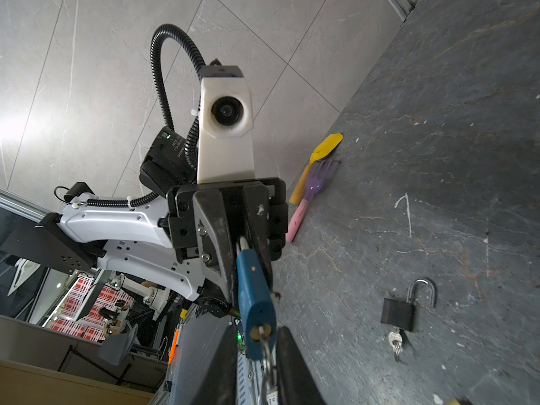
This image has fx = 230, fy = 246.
The point at column 368, row 346 is it farther from camera than the point at column 23, row 110? True or false?
false
How far is the point at column 275, row 34 from me, looking through this camera? Use a full sentence.
The depth of the point at column 275, row 34 is 61.7 cm.
Estimate how far from the lens the point at column 407, row 56 is. Use a full sentence.
From the viewpoint of this photo, the point at column 407, row 56 is 50.8 cm away.
Quick one: depth of the point at column 376, row 196? Use a full sentence.
The distance between the lens and the point at column 376, row 196 is 40.0 cm.
Does the point at column 359, row 30 fall at a range of less than 100 cm from the camera? True or false?
true
distance from camera to the point at column 238, row 377? Use a full sentence.
Along the camera's viewing axis, the point at column 238, row 377 is 6.7 cm out.
